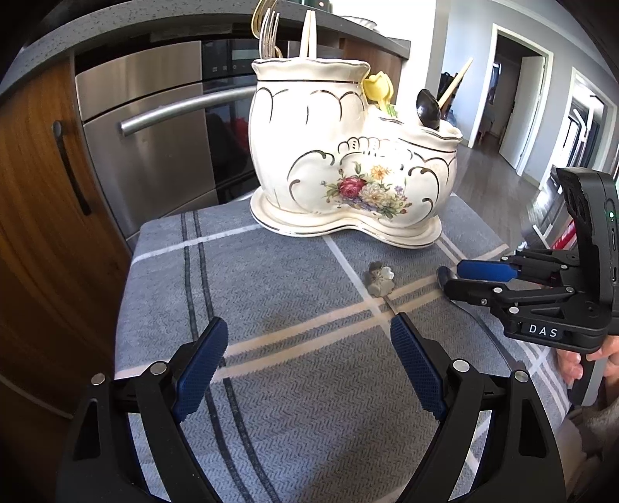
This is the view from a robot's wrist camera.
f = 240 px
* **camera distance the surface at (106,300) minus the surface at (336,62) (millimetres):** 211
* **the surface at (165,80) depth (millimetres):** 226
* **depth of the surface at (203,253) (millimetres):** 196
